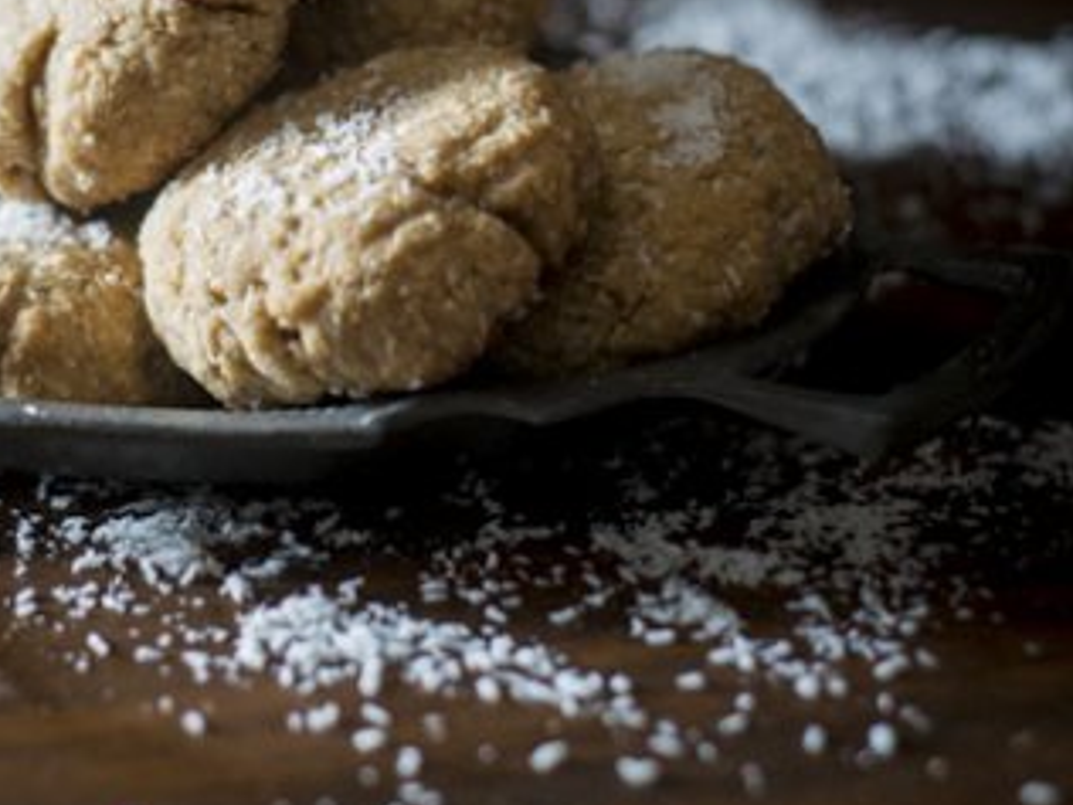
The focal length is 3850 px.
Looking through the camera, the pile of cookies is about 44.6 cm away.
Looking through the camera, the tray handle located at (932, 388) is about 42.5 cm away.
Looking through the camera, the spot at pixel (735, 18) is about 62.4 cm away.
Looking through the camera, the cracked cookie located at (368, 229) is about 42.6 cm away.
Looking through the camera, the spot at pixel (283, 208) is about 43.2 cm away.
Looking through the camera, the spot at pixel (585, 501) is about 44.5 cm away.
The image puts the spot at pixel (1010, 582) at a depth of 42.9 cm.
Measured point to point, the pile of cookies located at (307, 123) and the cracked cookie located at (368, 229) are 2.4 cm apart.
